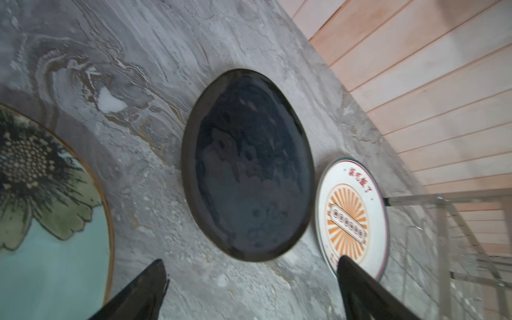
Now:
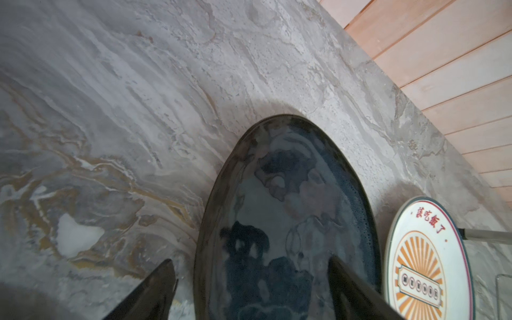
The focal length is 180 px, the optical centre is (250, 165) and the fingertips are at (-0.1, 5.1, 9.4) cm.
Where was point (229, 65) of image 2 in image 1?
[220, 36]
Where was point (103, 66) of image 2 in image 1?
[138, 12]
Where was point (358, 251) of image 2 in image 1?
[298, 176]
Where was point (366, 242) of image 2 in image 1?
[305, 172]
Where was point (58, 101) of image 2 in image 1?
[108, 23]
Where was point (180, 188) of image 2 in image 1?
[178, 98]
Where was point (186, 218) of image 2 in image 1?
[180, 116]
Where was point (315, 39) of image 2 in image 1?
[284, 38]
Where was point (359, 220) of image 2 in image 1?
[301, 157]
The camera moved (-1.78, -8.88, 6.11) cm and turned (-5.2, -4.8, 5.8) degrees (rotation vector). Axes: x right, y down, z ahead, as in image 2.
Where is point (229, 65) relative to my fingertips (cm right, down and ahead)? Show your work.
Same point in image 1: (220, 36)
Lens distortion: small, but non-square pixels can throw off triangulation
Depth by eye ≈ 15.5 cm
Right of the camera ≈ -1.8 cm
Down from the camera ≈ -8.0 cm
Offset = (right, down, depth) − fingertips = (-1.8, -8.0, 15.5) − (-0.1, 5.1, 9.4) = (-1.7, -13.1, 6.1) cm
If I closed now, would that point be between the fingertips? no
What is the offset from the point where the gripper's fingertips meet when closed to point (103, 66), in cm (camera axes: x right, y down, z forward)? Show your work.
Same point in image 1: (138, 12)
Lens distortion: small, but non-square pixels can throw off triangulation
Depth by eye ≈ 11.5 cm
Right of the camera ≈ -9.5 cm
Down from the camera ≈ -5.9 cm
Offset = (right, down, depth) − fingertips = (-9.5, -5.9, 11.5) − (-0.1, 5.1, 9.4) = (-9.4, -11.0, 2.1) cm
If I closed now, would that point be between the fingertips? no
